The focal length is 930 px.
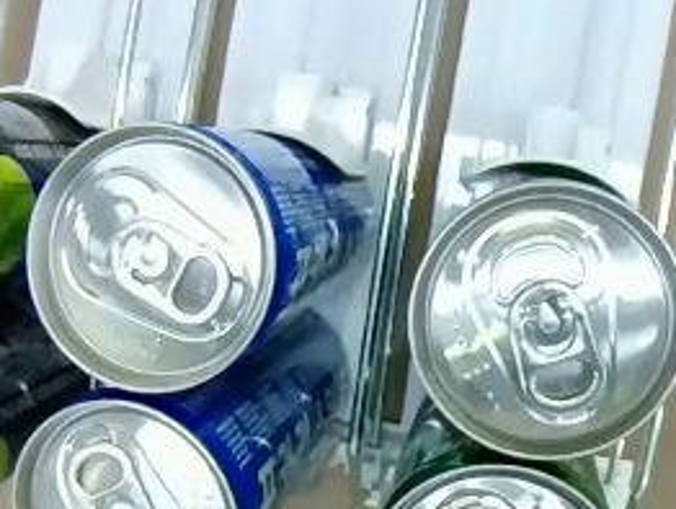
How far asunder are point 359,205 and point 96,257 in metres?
0.110

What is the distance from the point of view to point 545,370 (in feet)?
0.549

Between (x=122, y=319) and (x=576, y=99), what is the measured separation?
0.174m

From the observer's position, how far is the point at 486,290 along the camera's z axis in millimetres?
168

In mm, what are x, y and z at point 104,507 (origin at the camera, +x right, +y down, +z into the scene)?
(-49, 50, 185)

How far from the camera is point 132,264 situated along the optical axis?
7.08 inches

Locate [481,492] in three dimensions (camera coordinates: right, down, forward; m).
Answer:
(0.027, 0.045, 0.172)

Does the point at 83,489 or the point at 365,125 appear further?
the point at 365,125

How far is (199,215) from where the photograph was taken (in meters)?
0.179

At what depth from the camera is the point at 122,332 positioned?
0.593 feet

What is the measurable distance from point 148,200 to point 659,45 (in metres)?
0.184

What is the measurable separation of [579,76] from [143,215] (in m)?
0.167

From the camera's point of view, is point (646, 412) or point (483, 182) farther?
point (483, 182)

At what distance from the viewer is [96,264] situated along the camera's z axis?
18.1 centimetres

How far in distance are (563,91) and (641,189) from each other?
4.1cm

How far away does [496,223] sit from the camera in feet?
0.553

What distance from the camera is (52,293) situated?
0.184 metres

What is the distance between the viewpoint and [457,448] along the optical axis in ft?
0.613

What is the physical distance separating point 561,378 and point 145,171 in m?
0.088

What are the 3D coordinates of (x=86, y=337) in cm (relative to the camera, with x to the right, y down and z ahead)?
(-5.0, 1.5, 18.3)
